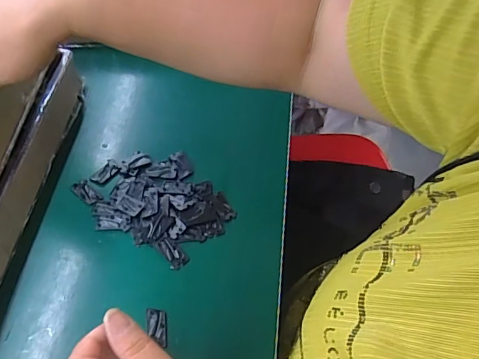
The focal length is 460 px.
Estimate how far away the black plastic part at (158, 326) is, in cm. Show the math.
Opposite edges: (161, 309), (161, 348)
Actual span ≈ 3.4 cm
Span in pixels = 348 - 309 = 39 px
Distance = focal length × actual span / span in pixels = 460 × 3.4 / 39 = 40.1 cm
